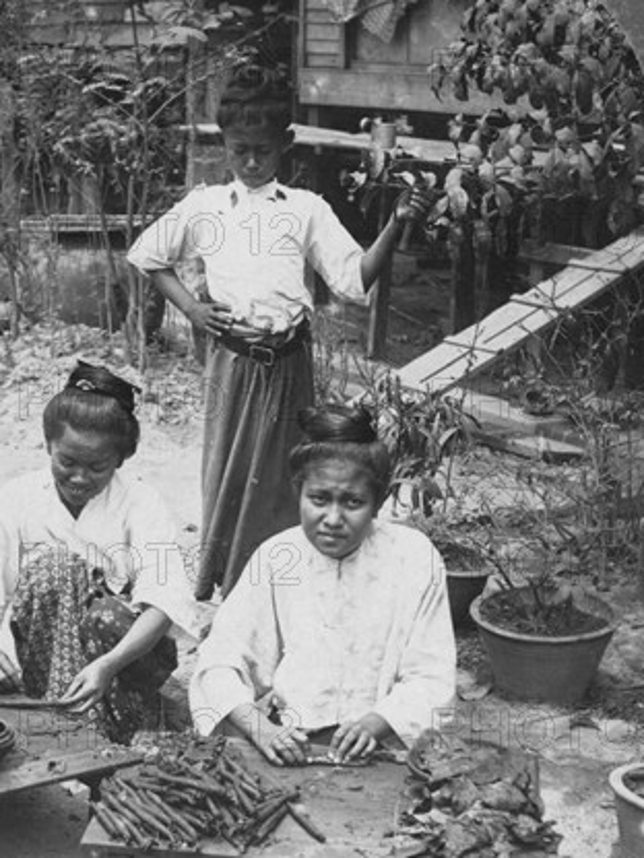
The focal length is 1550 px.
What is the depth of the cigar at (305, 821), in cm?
369.2
